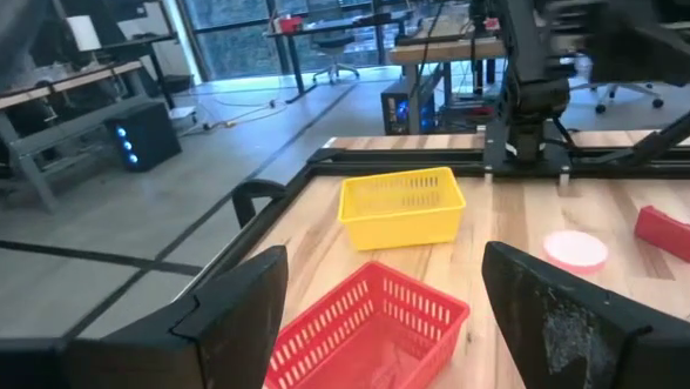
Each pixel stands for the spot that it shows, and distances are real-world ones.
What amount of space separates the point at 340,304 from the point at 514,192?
1.105ft

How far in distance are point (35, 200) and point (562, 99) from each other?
392.9cm

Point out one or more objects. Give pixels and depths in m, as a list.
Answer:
- red basket [365, 332]: 0.372 m

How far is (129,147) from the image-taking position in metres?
3.284

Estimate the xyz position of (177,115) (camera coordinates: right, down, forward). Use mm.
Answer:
(-1835, -862, 4211)

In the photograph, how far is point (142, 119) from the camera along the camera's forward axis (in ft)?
10.912

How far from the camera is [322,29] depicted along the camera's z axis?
4033 millimetres

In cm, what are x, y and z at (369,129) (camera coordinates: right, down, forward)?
(20.7, -55.2, 326.0)

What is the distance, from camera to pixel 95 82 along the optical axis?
354.9 cm

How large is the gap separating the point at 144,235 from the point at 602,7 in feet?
8.531

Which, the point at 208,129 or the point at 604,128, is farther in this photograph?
the point at 208,129

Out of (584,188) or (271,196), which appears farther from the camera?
(271,196)

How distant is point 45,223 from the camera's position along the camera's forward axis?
277.5cm

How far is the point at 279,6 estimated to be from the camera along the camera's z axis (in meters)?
4.633

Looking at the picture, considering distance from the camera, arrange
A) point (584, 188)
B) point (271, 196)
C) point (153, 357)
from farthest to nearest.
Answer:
point (271, 196) > point (584, 188) > point (153, 357)

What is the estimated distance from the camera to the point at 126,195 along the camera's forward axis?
9.810 ft

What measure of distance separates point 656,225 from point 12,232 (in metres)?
3.583

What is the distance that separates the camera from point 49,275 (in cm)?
217.7
